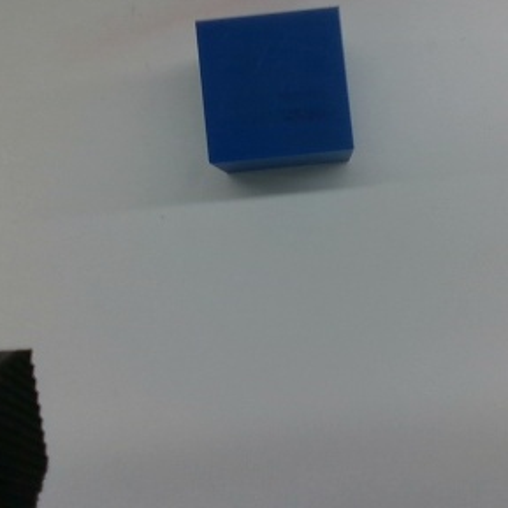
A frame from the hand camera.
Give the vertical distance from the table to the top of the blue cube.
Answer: 4.9 centimetres
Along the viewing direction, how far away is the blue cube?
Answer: 26.5 centimetres
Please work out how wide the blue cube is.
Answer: 4.7 centimetres
